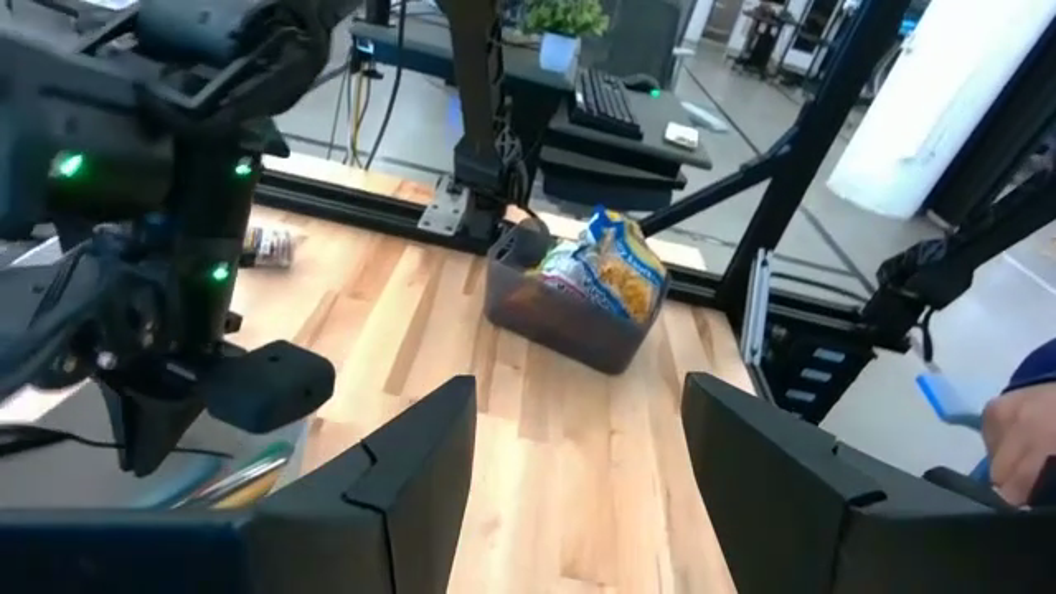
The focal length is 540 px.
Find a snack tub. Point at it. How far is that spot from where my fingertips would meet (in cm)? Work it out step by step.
Where the fingertips would meet: pixel (582, 395), depth ≈ 11.0 cm
Snack tub: pixel (563, 322), depth ≈ 58.3 cm
Ahead = object depth − fingertip depth = 58.3 − 11.0 = 47.3 cm
Right of the fingertips ≈ 2.3 cm
Down from the fingertips ≈ 0.4 cm
Straight-line distance = √(ahead² + right² + down²) = √(47.3² + 2.3² + 0.4²) = 47.4 cm
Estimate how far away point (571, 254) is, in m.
0.557
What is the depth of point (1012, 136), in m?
3.501
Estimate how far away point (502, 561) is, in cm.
39.2
